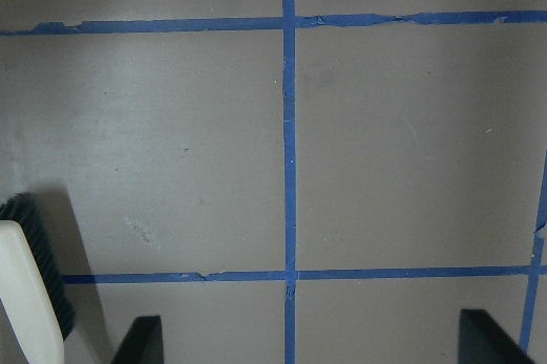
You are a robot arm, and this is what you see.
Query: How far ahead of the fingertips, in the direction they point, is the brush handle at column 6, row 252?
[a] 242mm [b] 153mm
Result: a
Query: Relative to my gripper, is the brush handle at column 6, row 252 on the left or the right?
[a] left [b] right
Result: a
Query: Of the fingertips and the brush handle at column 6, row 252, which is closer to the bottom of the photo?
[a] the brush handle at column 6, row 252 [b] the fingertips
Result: b
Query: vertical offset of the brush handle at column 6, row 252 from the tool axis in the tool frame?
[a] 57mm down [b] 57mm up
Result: a
